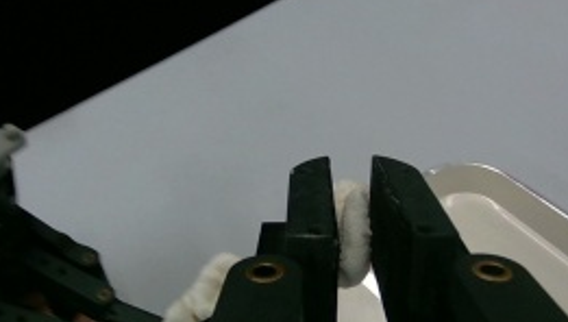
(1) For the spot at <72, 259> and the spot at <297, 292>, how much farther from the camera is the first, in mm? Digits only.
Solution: 164
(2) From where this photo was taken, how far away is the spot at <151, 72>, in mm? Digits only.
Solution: 514
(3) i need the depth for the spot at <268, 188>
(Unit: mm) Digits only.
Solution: 326
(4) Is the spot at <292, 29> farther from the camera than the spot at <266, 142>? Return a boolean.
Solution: true
